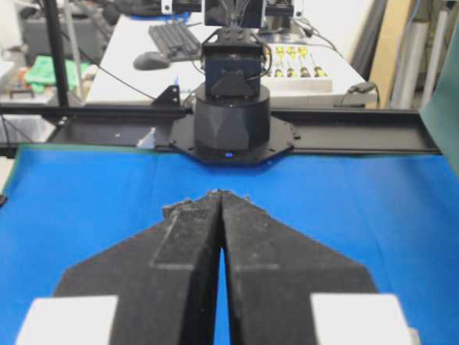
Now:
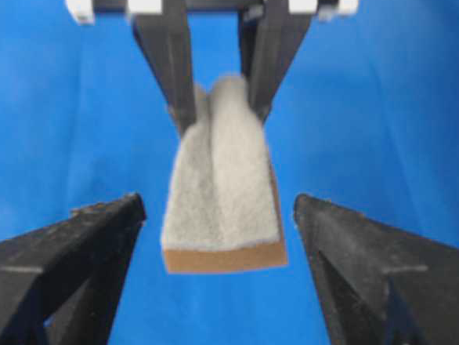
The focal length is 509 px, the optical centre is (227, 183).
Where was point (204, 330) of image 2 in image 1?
out of view
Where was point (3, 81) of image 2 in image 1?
[84, 240]
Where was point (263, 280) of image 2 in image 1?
out of view
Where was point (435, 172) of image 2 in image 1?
[431, 319]
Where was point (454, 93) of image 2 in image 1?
[443, 262]
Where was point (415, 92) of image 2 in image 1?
[411, 260]
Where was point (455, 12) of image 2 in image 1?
[440, 206]
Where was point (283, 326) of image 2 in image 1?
out of view
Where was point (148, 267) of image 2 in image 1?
out of view
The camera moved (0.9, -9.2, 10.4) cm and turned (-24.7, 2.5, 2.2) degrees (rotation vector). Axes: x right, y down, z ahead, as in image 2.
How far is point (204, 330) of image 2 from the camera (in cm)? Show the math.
In image 1: out of view, so can't triangulate
Depth by eye ≈ 34.7 cm
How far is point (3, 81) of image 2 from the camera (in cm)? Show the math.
In image 1: (84, 240)
Lens distortion: small
With the camera's turn undone = (84, 240) rotated by (24.7, -2.5, -2.2) degrees = (50, 20)
Parallax in y = 20 - 81 = -61 px
Pixels from centre = 20 - 183 = -163 px
Depth = (focal length · move down - pixels from centre · move ahead) / parallax = (509 · (-9.2) - (-163) · 10.4) / (-61) = (-4682.8 - (-1695.2)) / (-61) = -2987.6 / (-61) = 49.0 cm
